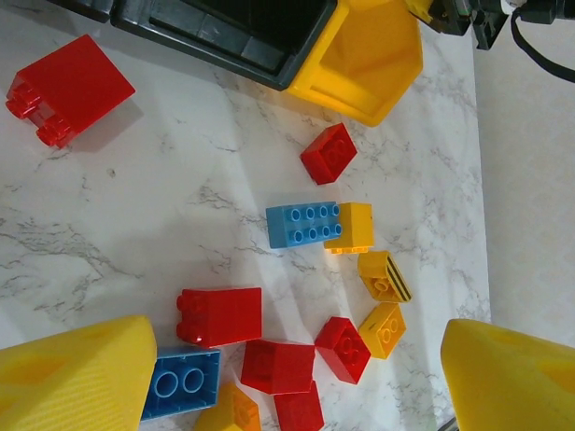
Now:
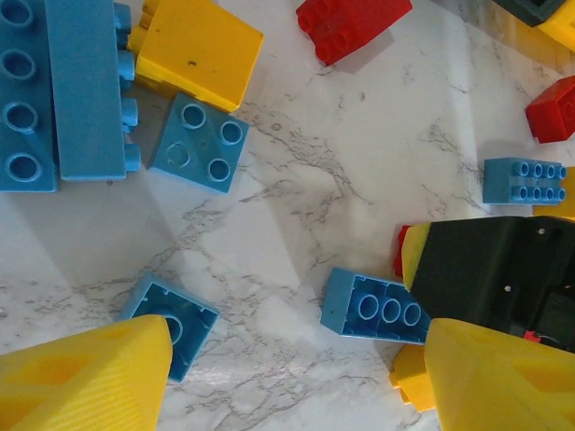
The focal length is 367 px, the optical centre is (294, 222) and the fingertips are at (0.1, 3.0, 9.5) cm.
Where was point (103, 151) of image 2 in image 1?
out of view
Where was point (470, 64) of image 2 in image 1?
[236, 125]
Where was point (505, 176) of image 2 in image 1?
[281, 223]
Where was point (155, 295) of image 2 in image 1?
out of view
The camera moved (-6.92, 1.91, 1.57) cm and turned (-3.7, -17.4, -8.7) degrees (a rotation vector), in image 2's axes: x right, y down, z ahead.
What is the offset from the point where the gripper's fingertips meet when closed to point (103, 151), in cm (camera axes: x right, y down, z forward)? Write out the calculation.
In image 1: out of view, so can't triangulate
Depth ≈ 11.9 cm
Right of the camera = (x - centre x) * depth / focal length = (103 - 294) * 11.9 / 367 = -6.2 cm
Down from the camera = (y - centre y) * depth / focal length = (151 - 222) * 11.9 / 367 = -2.3 cm
From the fingertips = (right, down, depth) - fingertips = (-6.2, -2.3, 11.9) - (0.1, 3.0, 9.5) = (-6.3, -5.3, 2.4) cm
Would closing now pinch that exact spot? no
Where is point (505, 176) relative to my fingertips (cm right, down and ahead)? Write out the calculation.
In image 1: (281, 223)
Lens distortion: small
Corrected for the turn = (281, 223) rotated by (3.7, 17.4, 8.7) degrees = (396, 205)
Disparity in x = 396 - 505 = -109 px
Pixels from centre = 396 - 294 = 102 px
Depth = (focal length * move right - pixels from centre * move ahead) / disparity = (367 * (-6.92) - 102 * 1.57) / (-109) = (-2539.64 - 160.14) / (-109) = -2699.78 / (-109) = 24.8 cm
Right of the camera = (x - centre x) * depth / focal length = (505 - 294) * 24.8 / 367 = 14.3 cm
Down from the camera = (y - centre y) * depth / focal length = (176 - 222) * 24.8 / 367 = -3.1 cm
From the fingertips = (right, down, depth) - fingertips = (14.3, -3.1, 24.8) - (0.1, 3.0, 9.5) = (14.2, -6.1, 15.3) cm
Would closing now pinch that exact spot? no
